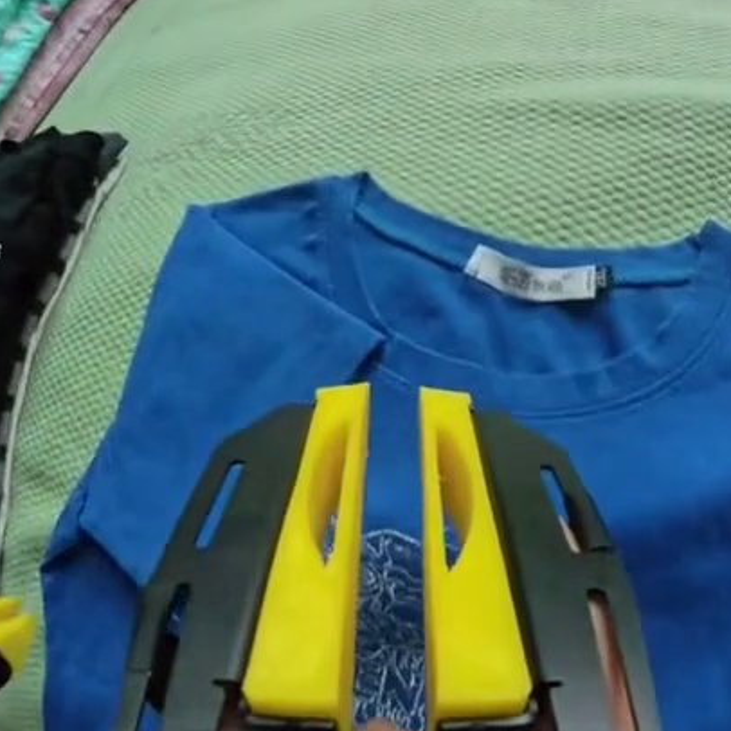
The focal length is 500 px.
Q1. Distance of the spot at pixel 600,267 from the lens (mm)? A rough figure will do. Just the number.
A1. 209

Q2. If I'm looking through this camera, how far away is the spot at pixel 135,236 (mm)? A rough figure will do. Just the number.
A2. 319

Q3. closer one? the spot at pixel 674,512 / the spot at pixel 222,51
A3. spot at pixel 674,512

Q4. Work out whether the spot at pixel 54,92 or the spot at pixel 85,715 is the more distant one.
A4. spot at pixel 54,92

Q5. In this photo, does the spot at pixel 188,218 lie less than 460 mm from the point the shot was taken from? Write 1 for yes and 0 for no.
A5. 1

